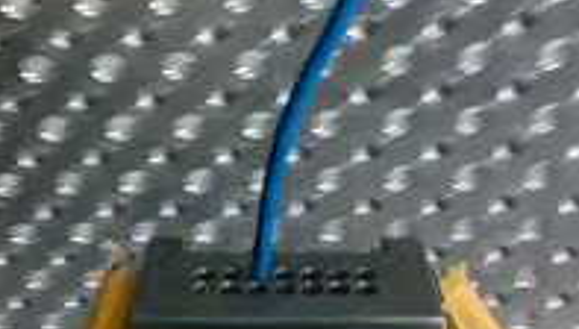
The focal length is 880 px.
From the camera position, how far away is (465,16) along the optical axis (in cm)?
22.9

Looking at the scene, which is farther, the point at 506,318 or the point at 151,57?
the point at 506,318

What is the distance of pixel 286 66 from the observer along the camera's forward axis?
240 millimetres

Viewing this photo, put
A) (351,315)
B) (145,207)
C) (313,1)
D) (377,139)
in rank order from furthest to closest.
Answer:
(145,207), (377,139), (313,1), (351,315)

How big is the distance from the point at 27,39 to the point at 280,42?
0.069 m

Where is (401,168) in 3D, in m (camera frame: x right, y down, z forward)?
(0.033, 0.001, 0.259)

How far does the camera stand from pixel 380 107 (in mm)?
247

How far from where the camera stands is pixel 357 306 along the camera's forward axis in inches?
4.53

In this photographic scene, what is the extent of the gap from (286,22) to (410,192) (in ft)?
0.217

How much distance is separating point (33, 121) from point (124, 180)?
0.105 ft

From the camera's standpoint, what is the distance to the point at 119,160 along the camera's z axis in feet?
0.863

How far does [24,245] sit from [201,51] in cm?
9.6

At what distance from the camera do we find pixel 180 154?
0.260 meters

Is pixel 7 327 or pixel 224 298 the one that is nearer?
pixel 224 298

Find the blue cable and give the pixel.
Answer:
(274,204)

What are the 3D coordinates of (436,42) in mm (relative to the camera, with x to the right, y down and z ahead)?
(39, -32, 234)

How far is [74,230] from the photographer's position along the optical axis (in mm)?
280

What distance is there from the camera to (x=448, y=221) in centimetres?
26.9
